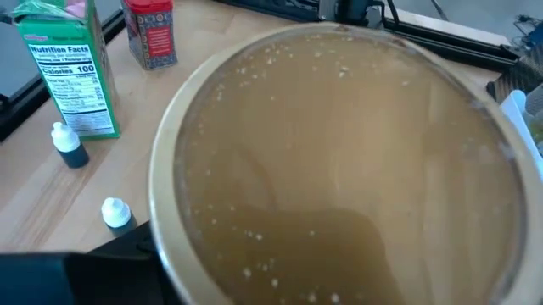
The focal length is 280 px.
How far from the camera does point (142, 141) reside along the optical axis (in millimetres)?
285

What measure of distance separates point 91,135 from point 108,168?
0.038 metres

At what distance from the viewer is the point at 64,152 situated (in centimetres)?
23.4

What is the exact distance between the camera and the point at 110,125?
26.6 centimetres

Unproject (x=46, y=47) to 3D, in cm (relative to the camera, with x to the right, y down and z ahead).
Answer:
(-15.8, -7.3, 19.3)

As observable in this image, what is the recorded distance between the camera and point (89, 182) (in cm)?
24.6

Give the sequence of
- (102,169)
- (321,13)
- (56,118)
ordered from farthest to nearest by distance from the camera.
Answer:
(321,13) > (56,118) > (102,169)

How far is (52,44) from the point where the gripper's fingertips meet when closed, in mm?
206

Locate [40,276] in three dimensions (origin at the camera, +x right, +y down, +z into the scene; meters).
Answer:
(-0.029, 0.016, 0.035)

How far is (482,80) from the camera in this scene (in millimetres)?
493

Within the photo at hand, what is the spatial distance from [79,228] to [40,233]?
0.027 meters

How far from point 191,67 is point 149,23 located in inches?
3.02

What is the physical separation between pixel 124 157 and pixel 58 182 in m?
0.056

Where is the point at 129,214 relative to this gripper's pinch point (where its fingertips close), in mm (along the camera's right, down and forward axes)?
(-116, 30, 97)

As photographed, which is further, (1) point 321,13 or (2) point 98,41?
(1) point 321,13

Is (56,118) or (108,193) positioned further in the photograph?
(56,118)

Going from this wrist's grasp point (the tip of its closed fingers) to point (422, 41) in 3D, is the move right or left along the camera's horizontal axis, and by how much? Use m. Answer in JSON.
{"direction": "right", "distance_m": 0.278}

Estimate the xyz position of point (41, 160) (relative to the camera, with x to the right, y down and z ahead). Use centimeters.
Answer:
(-21.0, 0.9, 25.2)

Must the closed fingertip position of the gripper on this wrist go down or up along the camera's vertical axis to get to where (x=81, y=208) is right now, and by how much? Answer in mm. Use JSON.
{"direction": "down", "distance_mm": 30}

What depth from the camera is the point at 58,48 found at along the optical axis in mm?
196

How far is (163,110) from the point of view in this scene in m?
0.317

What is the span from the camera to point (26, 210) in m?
0.222

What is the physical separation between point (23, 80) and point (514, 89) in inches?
26.50

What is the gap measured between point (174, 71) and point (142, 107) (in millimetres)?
77

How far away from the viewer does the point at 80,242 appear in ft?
0.702

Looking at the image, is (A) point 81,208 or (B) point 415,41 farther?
(B) point 415,41

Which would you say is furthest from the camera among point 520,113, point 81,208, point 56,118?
point 520,113
